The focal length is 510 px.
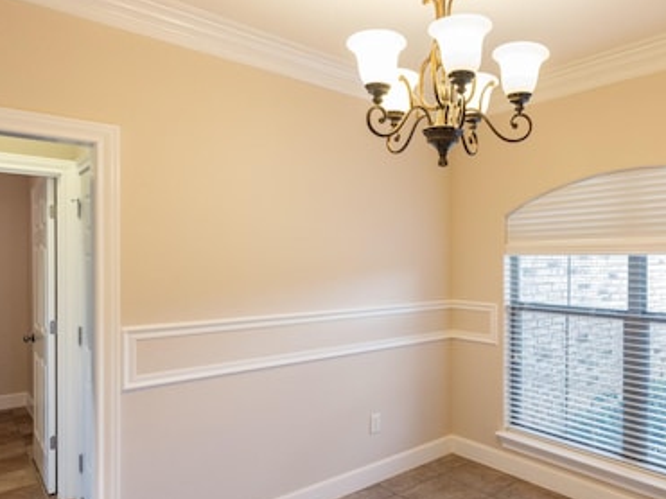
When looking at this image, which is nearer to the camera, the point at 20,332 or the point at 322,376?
the point at 322,376

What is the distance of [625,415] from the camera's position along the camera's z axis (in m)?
2.61

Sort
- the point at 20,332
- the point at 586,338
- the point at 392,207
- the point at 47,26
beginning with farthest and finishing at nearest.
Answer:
the point at 20,332 → the point at 392,207 → the point at 586,338 → the point at 47,26

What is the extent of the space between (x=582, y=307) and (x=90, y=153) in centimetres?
268

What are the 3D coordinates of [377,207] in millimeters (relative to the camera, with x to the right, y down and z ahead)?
(309, -261, 3295)

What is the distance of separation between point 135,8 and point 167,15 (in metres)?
0.13

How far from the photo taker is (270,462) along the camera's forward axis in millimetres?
2839

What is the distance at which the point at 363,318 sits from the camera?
3203 millimetres

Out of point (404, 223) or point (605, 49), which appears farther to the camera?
point (404, 223)

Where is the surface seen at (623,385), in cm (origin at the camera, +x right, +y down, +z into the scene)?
(167, 78, 263)

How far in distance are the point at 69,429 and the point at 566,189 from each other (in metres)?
3.35

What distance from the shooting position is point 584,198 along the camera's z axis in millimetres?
2826

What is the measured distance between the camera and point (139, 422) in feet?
8.15

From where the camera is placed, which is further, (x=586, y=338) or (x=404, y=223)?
(x=404, y=223)

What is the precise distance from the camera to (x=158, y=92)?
8.52 feet

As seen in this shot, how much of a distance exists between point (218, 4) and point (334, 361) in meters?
1.94

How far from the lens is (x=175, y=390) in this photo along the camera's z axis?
258 centimetres

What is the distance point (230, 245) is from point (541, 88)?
204 centimetres

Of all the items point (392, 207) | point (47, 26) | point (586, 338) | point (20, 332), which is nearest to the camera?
point (47, 26)

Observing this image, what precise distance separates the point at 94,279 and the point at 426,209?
2.05m

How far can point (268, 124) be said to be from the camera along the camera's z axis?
9.50 ft

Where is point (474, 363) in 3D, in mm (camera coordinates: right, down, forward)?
(1023, 821, 3479)

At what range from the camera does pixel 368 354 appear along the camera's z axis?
3.24 m
